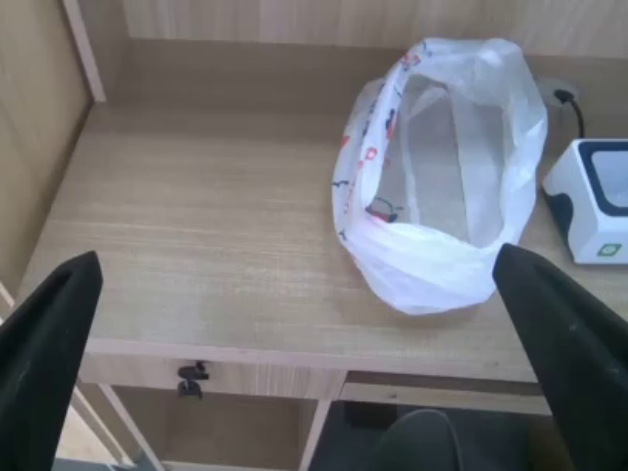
How far is the scanner away from the bag, in m? Use a full sentence.

Measured in 3D, the distance from the scanner to the bag is 0.183 metres.

Before the grasp: does the bag fit within a 0.5 metres grip aperture? (Y/N)

Y

